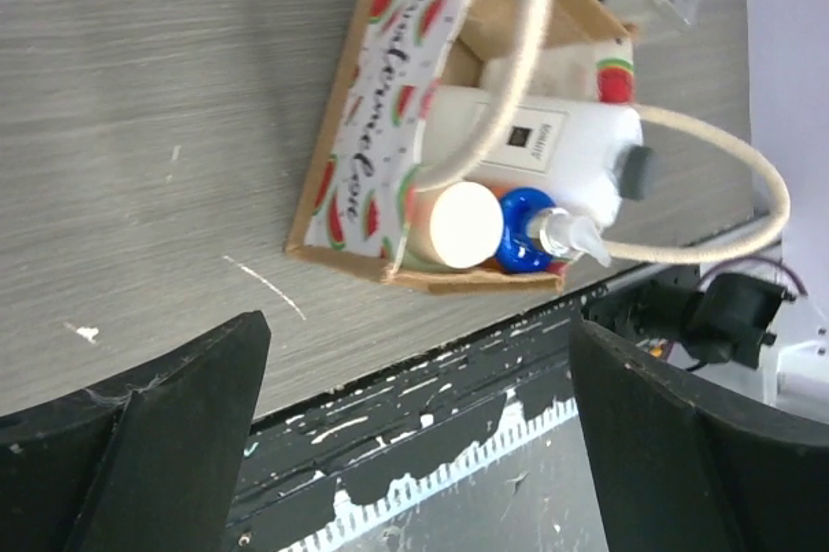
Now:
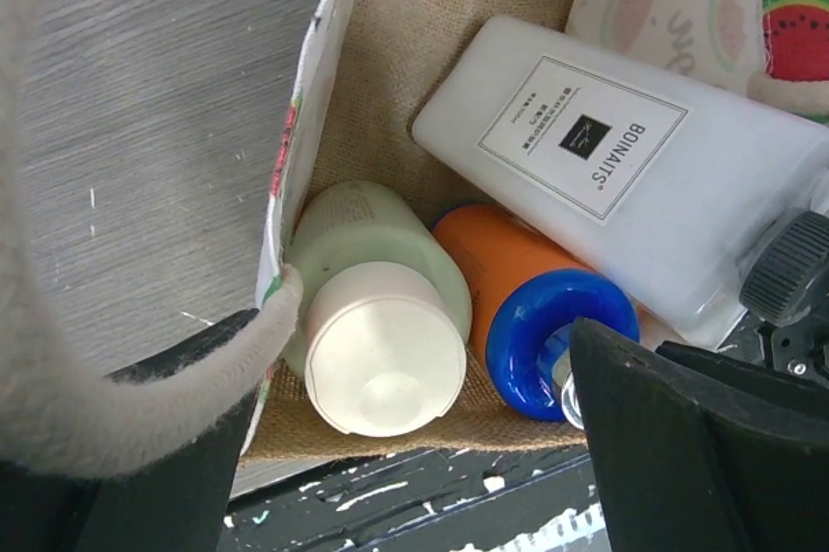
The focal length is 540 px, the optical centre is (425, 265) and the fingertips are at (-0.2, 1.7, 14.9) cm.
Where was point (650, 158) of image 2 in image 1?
[557, 138]
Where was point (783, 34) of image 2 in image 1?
[605, 81]
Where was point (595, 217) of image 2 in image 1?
[539, 173]
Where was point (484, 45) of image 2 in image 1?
[442, 101]
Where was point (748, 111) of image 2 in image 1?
[594, 107]
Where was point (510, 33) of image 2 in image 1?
[454, 93]
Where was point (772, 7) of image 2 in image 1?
[601, 68]
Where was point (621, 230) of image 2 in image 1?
[554, 175]
